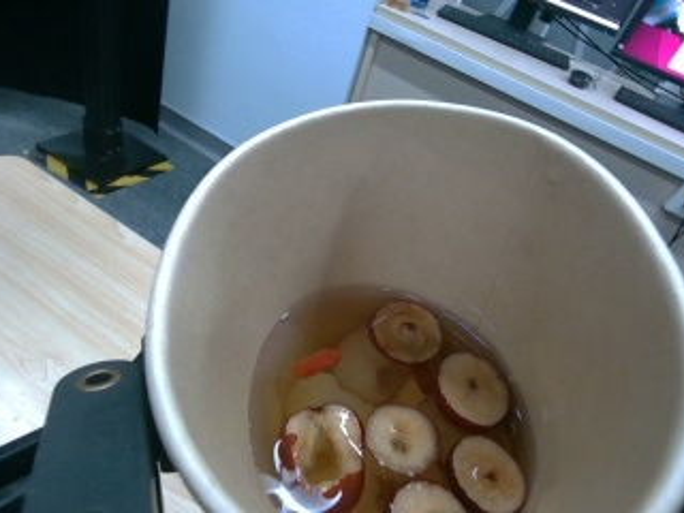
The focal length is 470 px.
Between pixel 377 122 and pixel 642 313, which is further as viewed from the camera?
pixel 377 122

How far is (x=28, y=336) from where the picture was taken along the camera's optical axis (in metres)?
0.43

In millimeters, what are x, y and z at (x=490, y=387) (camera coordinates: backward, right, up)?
(-128, 41, -36)

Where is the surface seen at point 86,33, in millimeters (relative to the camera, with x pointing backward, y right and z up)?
(-1371, -752, 659)

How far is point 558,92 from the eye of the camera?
1172 millimetres

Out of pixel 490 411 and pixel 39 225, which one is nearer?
pixel 490 411

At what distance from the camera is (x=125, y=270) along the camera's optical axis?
51.7 cm

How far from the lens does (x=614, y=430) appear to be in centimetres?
7.5

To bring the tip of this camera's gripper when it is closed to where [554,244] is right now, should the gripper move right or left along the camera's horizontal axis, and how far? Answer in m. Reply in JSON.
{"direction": "right", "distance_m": 0.035}

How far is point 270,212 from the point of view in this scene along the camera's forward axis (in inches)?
4.03

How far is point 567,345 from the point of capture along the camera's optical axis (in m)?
0.10

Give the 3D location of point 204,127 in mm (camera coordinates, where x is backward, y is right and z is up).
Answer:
(-1827, -539, 508)

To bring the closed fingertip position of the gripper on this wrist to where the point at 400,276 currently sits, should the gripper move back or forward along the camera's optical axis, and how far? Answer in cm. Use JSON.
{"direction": "forward", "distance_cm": 3.9}

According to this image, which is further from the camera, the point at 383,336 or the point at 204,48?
the point at 204,48

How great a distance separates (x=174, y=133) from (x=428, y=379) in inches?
77.01

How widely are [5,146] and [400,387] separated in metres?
1.86

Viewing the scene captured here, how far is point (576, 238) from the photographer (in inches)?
3.59

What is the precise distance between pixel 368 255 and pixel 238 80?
5.475 ft

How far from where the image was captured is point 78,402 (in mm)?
65

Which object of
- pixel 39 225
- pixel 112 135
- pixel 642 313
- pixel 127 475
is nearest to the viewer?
pixel 127 475

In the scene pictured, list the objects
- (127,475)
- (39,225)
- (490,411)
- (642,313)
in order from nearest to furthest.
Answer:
(127,475) → (642,313) → (490,411) → (39,225)

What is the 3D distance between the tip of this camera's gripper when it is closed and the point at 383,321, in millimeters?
33

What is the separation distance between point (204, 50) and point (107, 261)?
1.38 metres

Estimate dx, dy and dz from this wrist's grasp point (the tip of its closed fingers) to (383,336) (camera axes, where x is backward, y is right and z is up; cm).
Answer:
(-2.6, 0.2, -1.7)

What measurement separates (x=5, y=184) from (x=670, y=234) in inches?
55.31

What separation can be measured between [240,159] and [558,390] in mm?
82

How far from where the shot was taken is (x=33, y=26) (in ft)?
4.72
